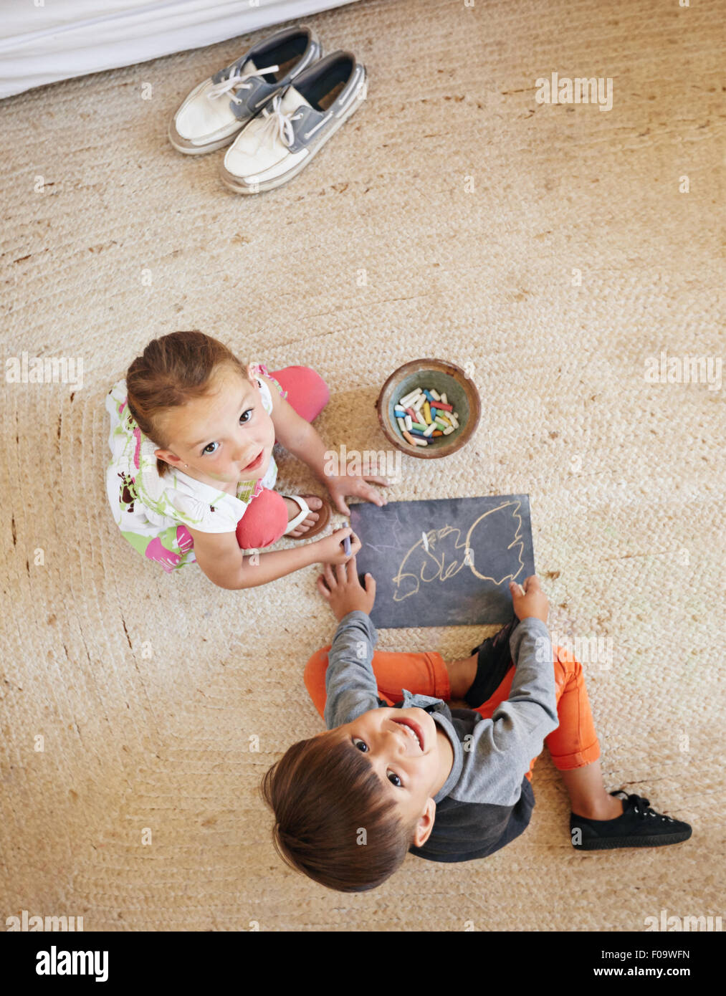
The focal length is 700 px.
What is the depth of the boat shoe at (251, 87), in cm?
118.3
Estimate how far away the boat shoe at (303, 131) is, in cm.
116.0
